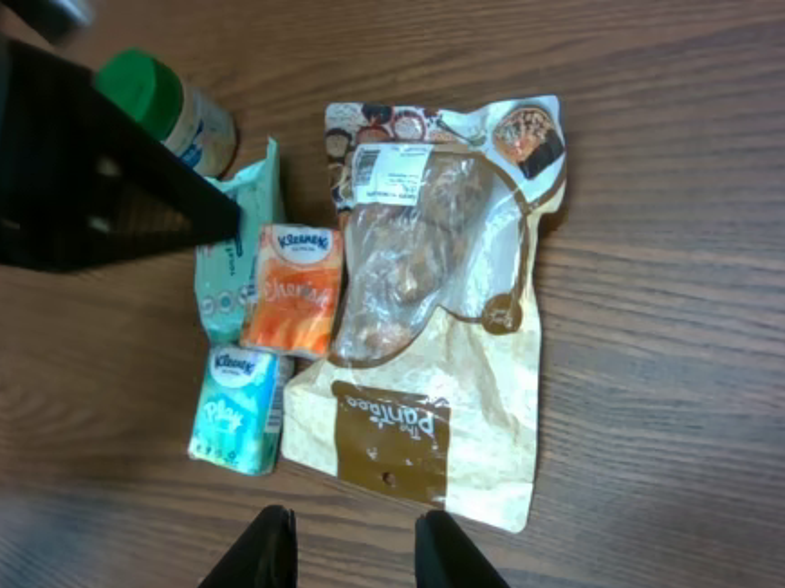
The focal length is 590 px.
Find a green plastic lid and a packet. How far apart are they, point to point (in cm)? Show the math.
Green plastic lid: pixel (139, 83), depth ≈ 37.0 cm
Packet: pixel (412, 408), depth ≈ 31.1 cm
Gap across the image ≈ 25.9 cm
Depth gap = 37.0 - 31.1 = 5.9 cm
Straight-line distance = sqrt(gap across the image^2 + depth gap^2) = sqrt(25.9^2 + 5.9^2) = 26.6 cm
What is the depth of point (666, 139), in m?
0.298
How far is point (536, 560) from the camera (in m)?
0.290
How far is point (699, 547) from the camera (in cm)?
26.1
